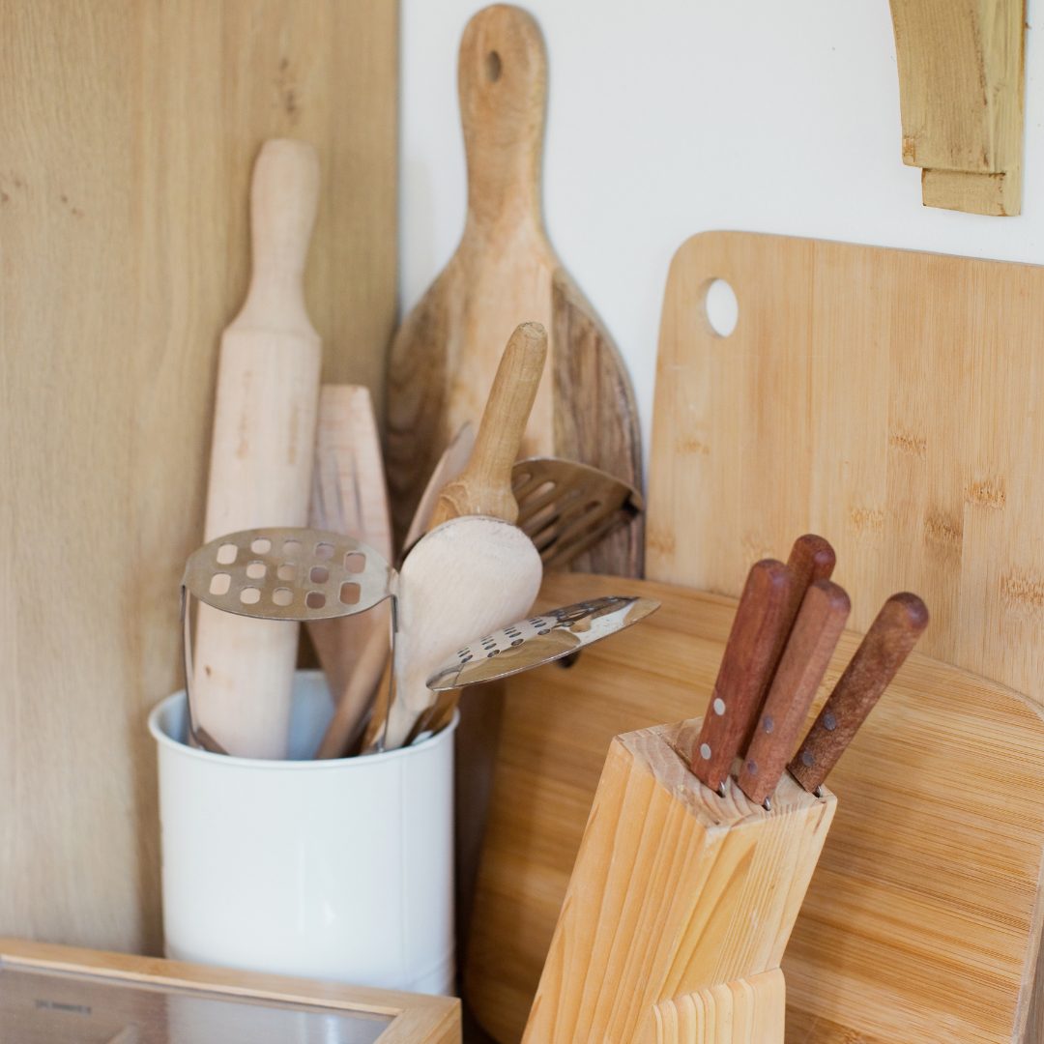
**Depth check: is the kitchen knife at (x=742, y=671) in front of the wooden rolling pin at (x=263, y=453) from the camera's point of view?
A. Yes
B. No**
A

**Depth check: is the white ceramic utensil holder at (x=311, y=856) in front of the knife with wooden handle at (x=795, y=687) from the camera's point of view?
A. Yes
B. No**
B

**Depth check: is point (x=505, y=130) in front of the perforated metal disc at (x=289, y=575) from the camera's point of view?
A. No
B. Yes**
A

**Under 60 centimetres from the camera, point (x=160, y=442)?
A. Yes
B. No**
B

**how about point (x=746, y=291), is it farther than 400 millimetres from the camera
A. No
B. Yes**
B

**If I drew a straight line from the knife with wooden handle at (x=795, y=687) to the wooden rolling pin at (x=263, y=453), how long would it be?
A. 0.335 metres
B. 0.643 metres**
A

